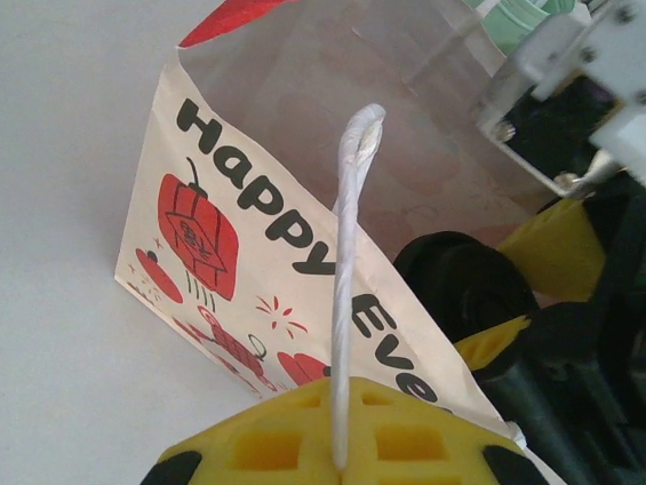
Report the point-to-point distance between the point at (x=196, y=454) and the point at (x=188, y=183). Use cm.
9.6
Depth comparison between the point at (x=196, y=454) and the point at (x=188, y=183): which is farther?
point at (x=188, y=183)
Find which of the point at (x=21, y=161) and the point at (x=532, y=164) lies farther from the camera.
point at (x=21, y=161)
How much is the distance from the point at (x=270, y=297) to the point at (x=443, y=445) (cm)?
9.7
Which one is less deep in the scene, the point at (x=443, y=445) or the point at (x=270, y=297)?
point at (x=443, y=445)
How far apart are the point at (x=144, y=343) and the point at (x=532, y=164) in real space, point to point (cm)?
29.9
